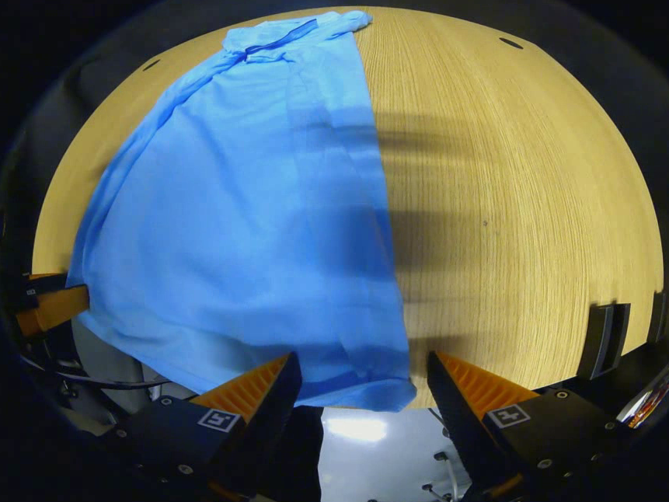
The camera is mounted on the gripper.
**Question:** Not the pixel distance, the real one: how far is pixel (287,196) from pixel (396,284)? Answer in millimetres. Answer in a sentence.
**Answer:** Pixel (287,196) and pixel (396,284) are 87 mm apart.

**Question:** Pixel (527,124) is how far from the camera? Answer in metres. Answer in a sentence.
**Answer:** Pixel (527,124) sits 0.154 m from the camera.

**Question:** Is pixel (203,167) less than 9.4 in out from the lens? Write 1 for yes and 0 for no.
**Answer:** 1

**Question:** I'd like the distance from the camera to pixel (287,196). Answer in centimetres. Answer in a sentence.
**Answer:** The z-distance from the camera to pixel (287,196) is 14.6 cm.

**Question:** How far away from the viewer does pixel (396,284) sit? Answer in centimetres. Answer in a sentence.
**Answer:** The depth of pixel (396,284) is 13.5 cm.

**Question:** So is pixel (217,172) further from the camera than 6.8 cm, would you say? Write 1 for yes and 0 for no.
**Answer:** 1

